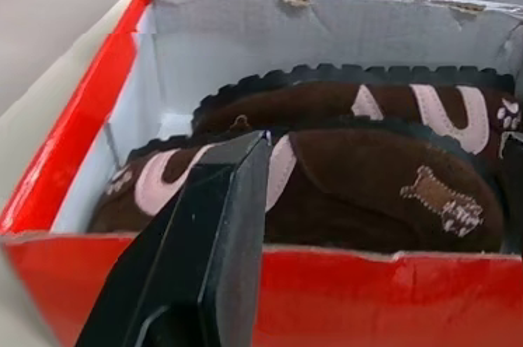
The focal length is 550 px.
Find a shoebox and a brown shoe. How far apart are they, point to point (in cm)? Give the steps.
Shoebox: pixel (424, 318), depth ≈ 17.7 cm
Brown shoe: pixel (469, 105), depth ≈ 25.0 cm
Difference in the image plane ≈ 7.8 cm
Depth difference = 25.0 - 17.7 = 7.3 cm
Total distance = sqrt(difference in the image plane^2 + depth difference^2) = sqrt(7.8^2 + 7.3^2) = 10.7 cm
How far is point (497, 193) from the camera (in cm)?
22.2
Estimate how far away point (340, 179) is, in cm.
20.4
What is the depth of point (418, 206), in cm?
20.3
